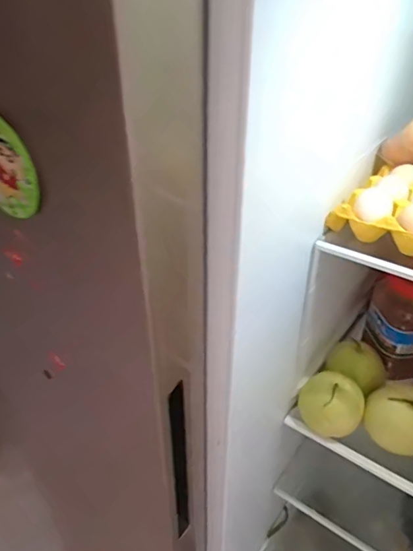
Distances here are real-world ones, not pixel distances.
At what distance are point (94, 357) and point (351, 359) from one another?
148.7 centimetres

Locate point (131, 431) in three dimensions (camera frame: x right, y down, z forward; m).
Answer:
(-0.349, 0.727, 2.019)

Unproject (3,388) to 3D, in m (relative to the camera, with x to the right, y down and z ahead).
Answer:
(-0.967, 0.541, 2.048)

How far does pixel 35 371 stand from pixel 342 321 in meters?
1.649

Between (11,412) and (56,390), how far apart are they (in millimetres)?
254

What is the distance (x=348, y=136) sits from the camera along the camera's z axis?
59.5cm

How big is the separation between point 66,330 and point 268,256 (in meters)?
1.431

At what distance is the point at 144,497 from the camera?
1.962 meters

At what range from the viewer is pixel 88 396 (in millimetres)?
2009

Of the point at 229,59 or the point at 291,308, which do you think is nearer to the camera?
the point at 229,59

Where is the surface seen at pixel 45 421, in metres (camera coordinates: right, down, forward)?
(-0.756, 0.686, 2.026)

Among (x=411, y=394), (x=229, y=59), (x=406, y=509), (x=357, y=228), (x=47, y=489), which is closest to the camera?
(x=229, y=59)

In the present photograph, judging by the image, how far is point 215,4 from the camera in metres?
0.285

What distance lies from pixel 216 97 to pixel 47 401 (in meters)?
1.999

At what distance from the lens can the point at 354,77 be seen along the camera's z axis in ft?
1.783

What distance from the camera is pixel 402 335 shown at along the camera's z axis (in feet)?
2.326

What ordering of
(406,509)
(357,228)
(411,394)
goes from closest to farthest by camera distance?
(357,228) < (411,394) < (406,509)

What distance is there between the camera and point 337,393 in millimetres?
623

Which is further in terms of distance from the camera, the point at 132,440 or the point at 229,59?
the point at 132,440

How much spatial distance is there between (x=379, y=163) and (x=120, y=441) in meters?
1.805

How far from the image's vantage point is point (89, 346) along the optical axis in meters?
1.941

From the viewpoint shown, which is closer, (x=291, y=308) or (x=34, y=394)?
(x=291, y=308)

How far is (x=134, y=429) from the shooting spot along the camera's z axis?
6.641ft
